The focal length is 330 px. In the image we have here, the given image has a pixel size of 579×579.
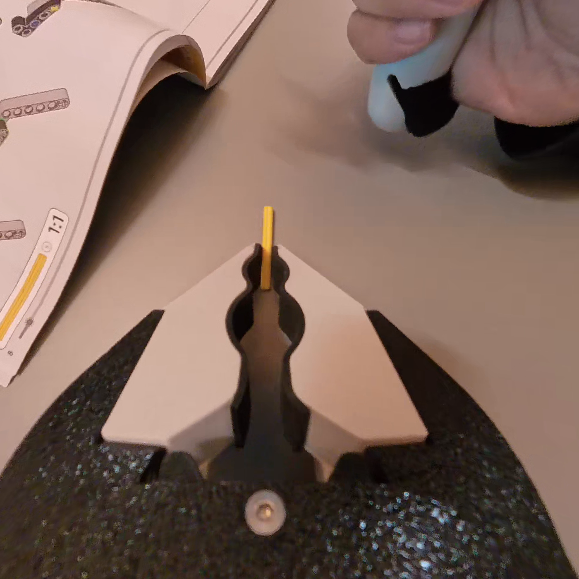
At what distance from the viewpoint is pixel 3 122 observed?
0.434 ft

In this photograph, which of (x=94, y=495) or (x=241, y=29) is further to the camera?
(x=241, y=29)

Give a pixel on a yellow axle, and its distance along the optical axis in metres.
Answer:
(267,230), 0.151 metres

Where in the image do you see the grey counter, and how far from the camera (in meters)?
[429,295], 0.154 meters

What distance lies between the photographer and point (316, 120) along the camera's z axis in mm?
171

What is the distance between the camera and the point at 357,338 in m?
0.089

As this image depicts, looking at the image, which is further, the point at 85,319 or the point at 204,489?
the point at 85,319

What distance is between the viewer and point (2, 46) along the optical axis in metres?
0.130

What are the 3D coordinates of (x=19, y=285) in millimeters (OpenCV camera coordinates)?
(-116, -2, 136)

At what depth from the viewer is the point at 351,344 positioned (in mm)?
87

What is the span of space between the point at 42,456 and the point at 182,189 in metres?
0.127

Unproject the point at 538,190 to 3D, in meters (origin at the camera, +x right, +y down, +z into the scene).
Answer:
(0.120, -0.048, 0.170)

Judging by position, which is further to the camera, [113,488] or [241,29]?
[241,29]

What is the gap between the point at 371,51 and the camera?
11.5 centimetres

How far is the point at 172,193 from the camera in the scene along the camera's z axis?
157 mm

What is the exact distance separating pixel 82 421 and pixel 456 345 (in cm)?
14.2

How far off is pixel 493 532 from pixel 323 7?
9.39 inches

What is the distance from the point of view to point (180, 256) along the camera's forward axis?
150mm

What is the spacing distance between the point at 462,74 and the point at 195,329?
0.445 ft
